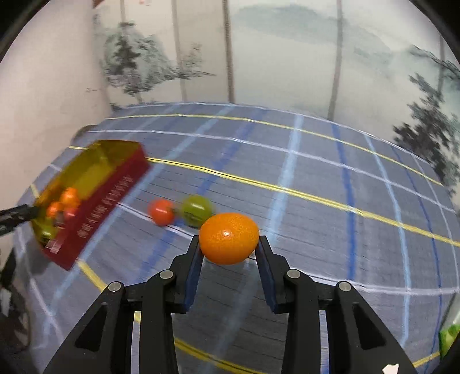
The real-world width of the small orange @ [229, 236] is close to four centimetres.
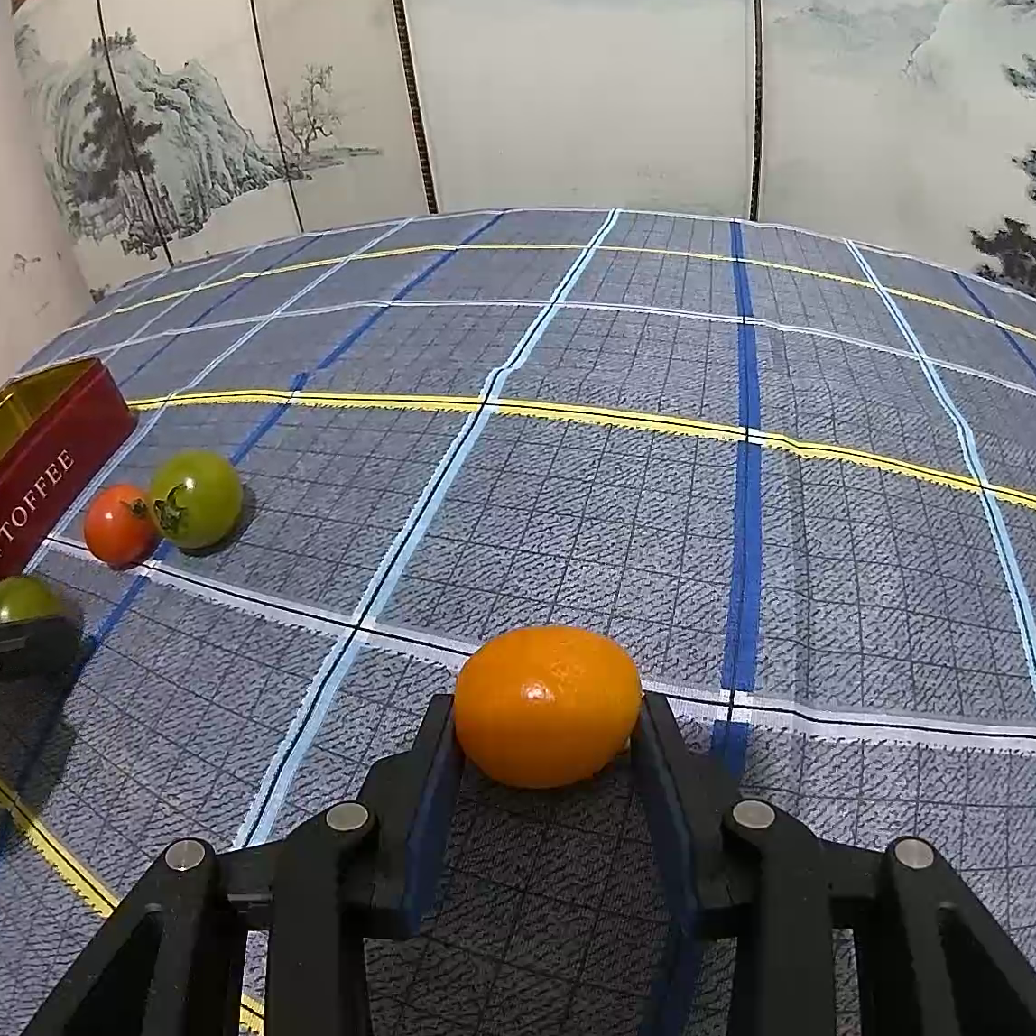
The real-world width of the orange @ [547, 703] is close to four centimetres.
